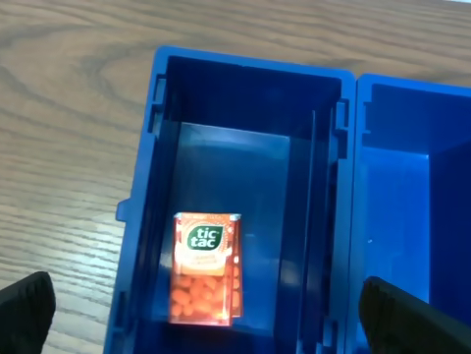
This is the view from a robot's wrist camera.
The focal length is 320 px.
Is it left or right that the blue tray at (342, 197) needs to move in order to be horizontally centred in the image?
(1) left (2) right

(1) left

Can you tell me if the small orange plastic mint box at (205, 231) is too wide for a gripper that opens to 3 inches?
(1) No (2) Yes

(1) No

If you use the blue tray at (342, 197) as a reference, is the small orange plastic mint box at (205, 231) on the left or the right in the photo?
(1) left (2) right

(1) left

